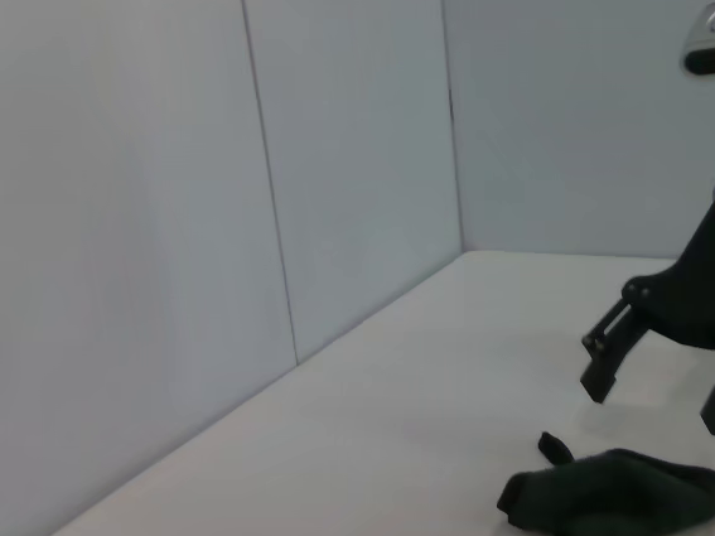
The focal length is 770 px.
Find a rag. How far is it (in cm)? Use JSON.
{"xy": [618, 498], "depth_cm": 44.5}
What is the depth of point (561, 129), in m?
0.934
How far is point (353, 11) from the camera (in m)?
0.774
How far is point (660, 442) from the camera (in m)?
0.555
